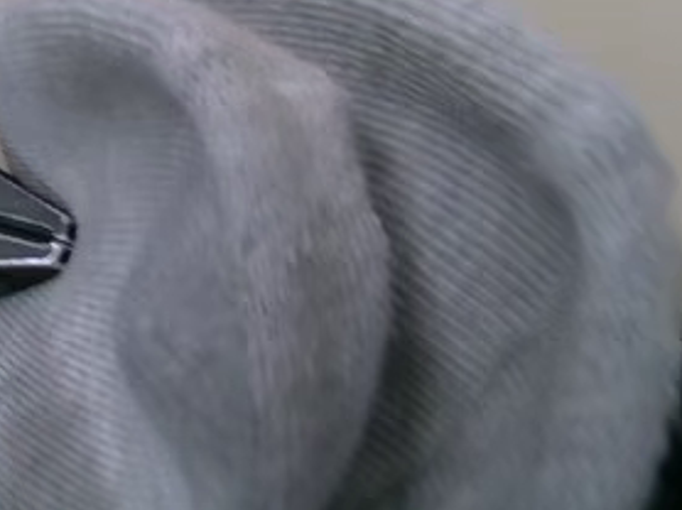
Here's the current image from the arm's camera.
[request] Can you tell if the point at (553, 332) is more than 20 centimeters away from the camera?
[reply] no
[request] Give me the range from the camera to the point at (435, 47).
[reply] 8.3 centimeters
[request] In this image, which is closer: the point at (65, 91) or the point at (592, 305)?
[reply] the point at (592, 305)
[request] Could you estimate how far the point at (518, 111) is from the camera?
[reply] 8.0 centimeters
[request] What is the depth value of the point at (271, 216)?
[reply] 7.9 centimeters
